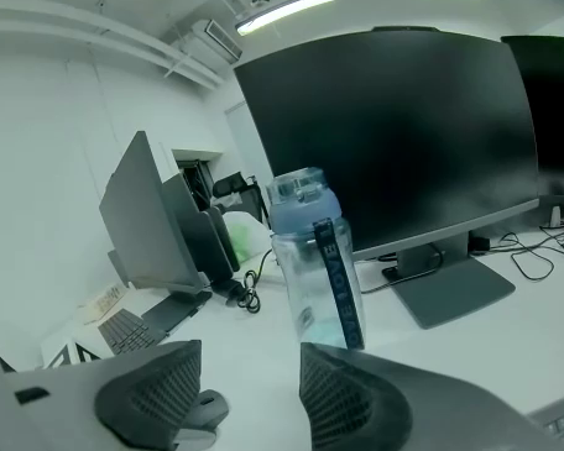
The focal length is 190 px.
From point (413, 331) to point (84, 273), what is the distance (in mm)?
1499

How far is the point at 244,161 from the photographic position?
2.799 m

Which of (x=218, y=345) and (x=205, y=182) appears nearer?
(x=218, y=345)

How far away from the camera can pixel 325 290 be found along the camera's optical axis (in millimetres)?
165

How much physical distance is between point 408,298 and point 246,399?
31.8 cm

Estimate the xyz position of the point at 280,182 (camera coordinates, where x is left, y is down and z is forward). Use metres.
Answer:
(0.001, -0.039, 0.169)

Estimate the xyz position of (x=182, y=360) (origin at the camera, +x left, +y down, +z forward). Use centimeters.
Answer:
(4.3, 5.9, 6.1)

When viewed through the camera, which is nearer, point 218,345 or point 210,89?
point 218,345

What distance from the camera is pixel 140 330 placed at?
1.271 feet

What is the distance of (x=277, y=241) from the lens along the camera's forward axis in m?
0.180

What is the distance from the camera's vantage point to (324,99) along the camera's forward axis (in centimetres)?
22.7

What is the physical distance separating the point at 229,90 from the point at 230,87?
0.061 m

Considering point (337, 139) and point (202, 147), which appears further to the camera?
point (202, 147)

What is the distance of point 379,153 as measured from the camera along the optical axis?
0.238 m

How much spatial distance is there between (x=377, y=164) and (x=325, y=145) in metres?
0.074

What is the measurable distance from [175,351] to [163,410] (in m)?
0.026

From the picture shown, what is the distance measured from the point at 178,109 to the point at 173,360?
2.847 meters

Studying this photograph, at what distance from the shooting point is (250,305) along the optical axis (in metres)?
0.402

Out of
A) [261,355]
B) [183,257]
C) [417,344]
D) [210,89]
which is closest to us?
[417,344]

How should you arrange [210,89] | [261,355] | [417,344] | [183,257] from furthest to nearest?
[210,89] > [183,257] > [261,355] > [417,344]

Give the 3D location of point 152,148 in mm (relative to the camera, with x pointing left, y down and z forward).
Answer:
(1229, -801, 1537)

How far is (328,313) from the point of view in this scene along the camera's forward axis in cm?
17.1

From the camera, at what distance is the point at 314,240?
0.155m
